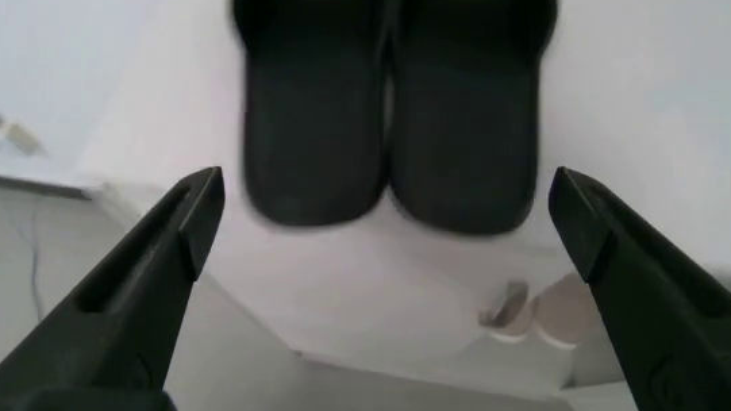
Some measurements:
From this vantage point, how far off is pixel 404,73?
about 22.5 cm

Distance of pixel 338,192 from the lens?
about 21.0 cm

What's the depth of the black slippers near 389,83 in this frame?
about 22.7 cm

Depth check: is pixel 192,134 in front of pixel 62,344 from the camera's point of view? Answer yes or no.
no

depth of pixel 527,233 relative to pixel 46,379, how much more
about 16.0 cm

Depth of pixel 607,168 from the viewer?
about 24.0 cm

